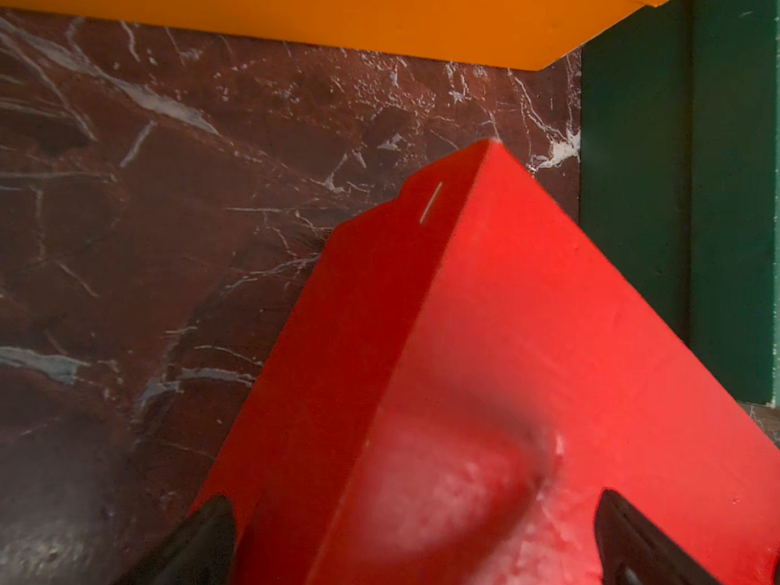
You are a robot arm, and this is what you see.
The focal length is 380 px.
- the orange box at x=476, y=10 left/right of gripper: Right
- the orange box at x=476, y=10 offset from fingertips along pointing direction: 16 centimetres
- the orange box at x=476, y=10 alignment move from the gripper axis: 3 centimetres right, then 12 centimetres up
